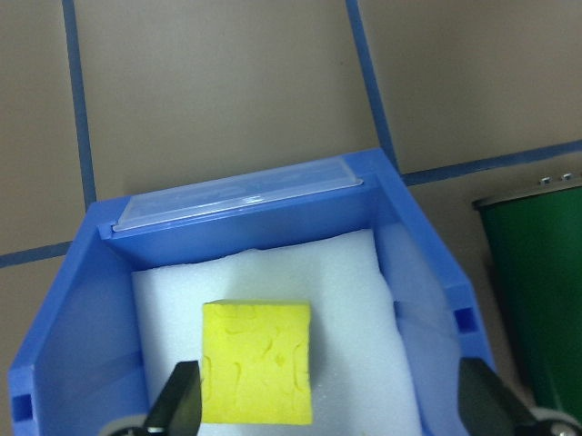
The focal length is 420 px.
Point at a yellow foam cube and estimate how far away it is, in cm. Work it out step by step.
Pixel: (255, 341)
Opposite edges: (203, 361), (307, 363)
Span in pixels = √((307 - 203)² + (363 - 361)²) = 104 px
Real span ≈ 5.4 cm
Depth = focal length · real span / span in pixels = 420 · 5.4 / 104 = 21.8 cm
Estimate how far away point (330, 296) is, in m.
0.279
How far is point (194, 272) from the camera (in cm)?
28.4
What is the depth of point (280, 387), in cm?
21.3
